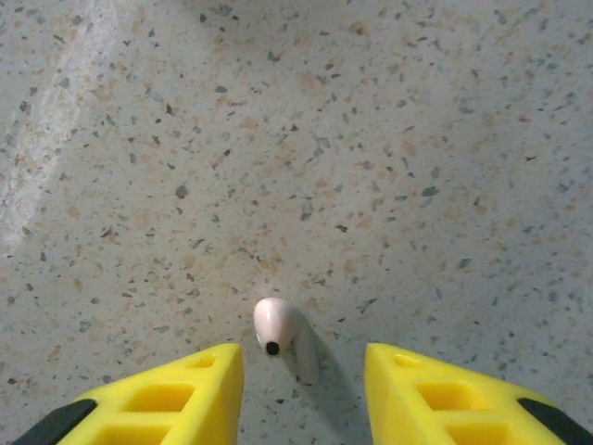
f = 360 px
Estimate how far from the lens the spot at pixel (356, 294) is. (in cm)

11.4

how far is the spot at pixel (410, 304) from the spot at pixel (308, 115) in real life
(in cm)

6.7

How far from the spot at pixel (345, 61) is the spot at pixel (570, 373) (cm)?

13.1

Based on this photo, what's the distance between the spot at pixel (282, 233) and the spot at pixel (534, 78) (cm)?

9.0

